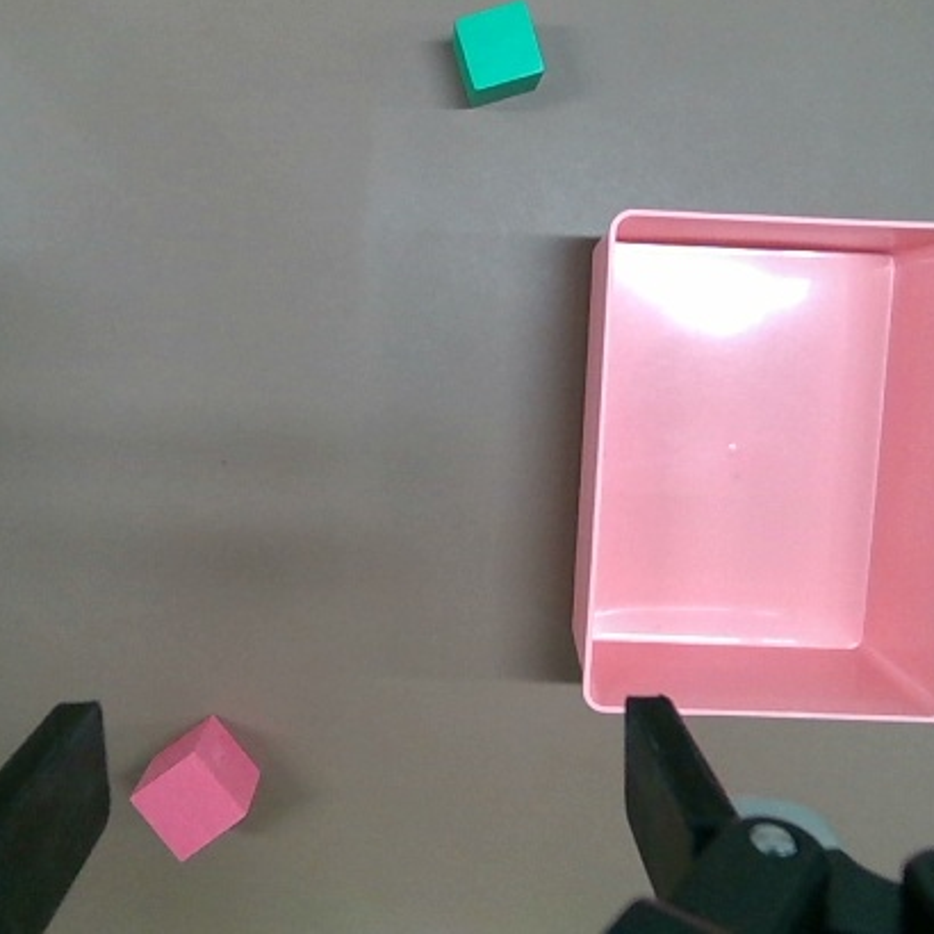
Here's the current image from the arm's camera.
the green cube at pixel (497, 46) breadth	55 millimetres
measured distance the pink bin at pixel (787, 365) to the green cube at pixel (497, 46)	309 millimetres
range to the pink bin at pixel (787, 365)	646 millimetres
